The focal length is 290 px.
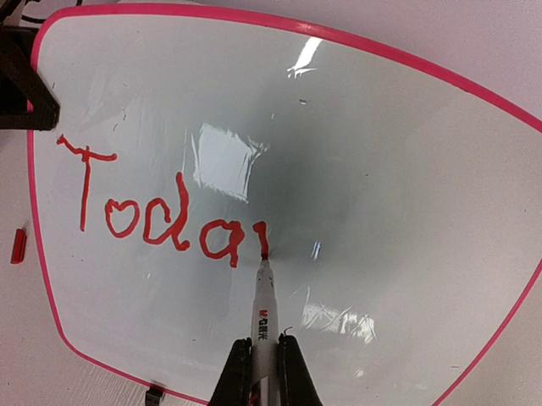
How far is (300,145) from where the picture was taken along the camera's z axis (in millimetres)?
133

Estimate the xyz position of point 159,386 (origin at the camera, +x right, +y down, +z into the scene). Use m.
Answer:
(-0.094, 0.163, 0.212)

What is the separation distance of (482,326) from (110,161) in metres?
0.272

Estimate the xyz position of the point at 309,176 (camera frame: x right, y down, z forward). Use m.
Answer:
(0.021, -0.013, 0.137)

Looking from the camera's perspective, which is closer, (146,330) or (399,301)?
(399,301)

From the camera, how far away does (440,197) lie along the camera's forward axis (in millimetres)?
133

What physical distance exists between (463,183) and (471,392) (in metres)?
0.306

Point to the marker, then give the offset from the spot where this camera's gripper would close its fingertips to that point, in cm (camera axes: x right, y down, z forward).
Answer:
(264, 299), offset (0.0, -1.3, 2.3)

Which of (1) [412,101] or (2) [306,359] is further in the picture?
(2) [306,359]

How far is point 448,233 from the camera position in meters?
0.139

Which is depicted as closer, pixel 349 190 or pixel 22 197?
pixel 349 190

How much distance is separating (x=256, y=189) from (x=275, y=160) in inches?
0.69

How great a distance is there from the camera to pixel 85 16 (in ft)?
0.381

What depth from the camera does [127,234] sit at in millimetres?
162

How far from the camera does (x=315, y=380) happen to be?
0.186 metres

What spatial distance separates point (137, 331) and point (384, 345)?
0.581 feet

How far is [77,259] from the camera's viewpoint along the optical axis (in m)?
0.175

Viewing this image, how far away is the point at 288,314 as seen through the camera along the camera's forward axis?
166 mm
